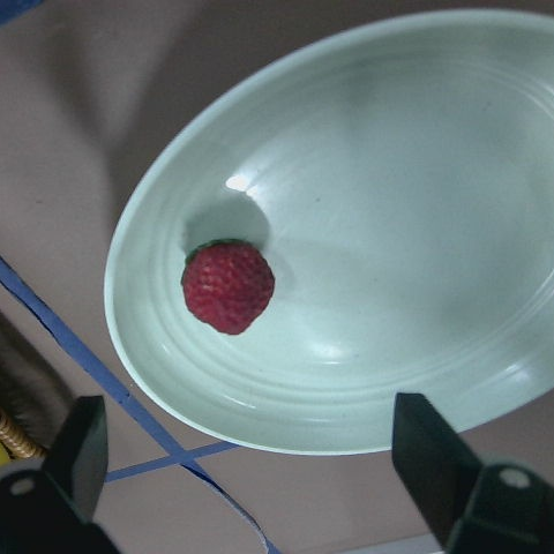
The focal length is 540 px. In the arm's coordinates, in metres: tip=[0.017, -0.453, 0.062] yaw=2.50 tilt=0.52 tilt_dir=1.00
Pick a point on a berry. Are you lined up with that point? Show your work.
Berry: pixel (229, 277)
Spot straight below the gripper: (242, 323)
Gap right in the picture ≈ -0.004 m
Gap up in the picture ≈ 0.016 m
Picture right, in the arm's axes = (cos(yaw), sin(yaw)) = (cos(2.50), sin(2.50)) = (-0.801, 0.598)
Picture up, in the arm's axes = (-sin(yaw), cos(yaw)) = (-0.598, -0.801)
Move = gap right × picture right + gap up × picture up = -0.004 × (-0.801, 0.598) + 0.016 × (-0.598, -0.801) = (-0.006, -0.015) m
Goal = tip + move = (0.017, -0.453) + (-0.006, -0.015) = (0.011, -0.468) m
Length of the move = √((-0.006)² + (-0.015)²) = 0.016 m
Lined up (within 0.02 m)? 0.016 < 0.02, so yes
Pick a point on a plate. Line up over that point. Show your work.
Plate: pixel (390, 162)
Spot straight below the gripper: (242, 323)
Gap right in the picture ≈ 0.051 m
Gap up in the picture ≈ 0.044 m
Picture right, in the arm's axes = (cos(yaw), sin(yaw)) = (cos(2.50), sin(2.50)) = (-0.801, 0.598)
Picture up, in the arm's axes = (-sin(yaw), cos(yaw)) = (-0.598, -0.801)
Move = gap right × picture right + gap up × picture up = 0.051 × (-0.801, 0.598) + 0.044 × (-0.598, -0.801) = (-0.067, -0.005) m
Goal = tip + move = (0.017, -0.453) + (-0.067, -0.005) = (-0.050, -0.458) m
Length of the move = √((-0.067)² + (-0.005)²) = 0.067 m
Lined up before moving (within 0.02 m)? 0.067 ≥ 0.02, so no
